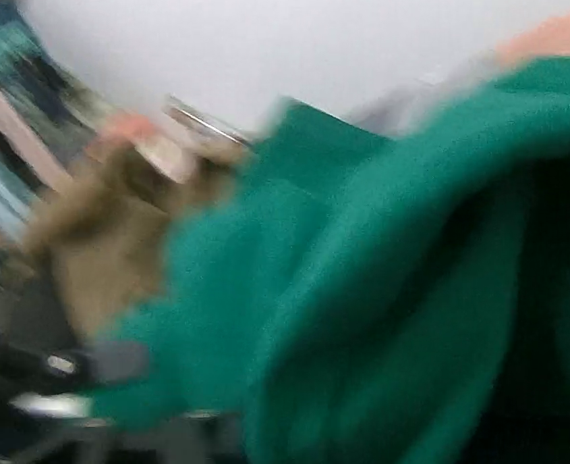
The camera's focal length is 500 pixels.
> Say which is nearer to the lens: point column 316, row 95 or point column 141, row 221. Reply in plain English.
Point column 141, row 221 is closest.
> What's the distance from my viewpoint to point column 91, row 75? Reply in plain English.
Roughly 2.35 m.
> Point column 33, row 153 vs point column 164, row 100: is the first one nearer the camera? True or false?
true
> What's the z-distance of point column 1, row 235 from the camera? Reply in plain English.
Somewhere near 1.60 m.
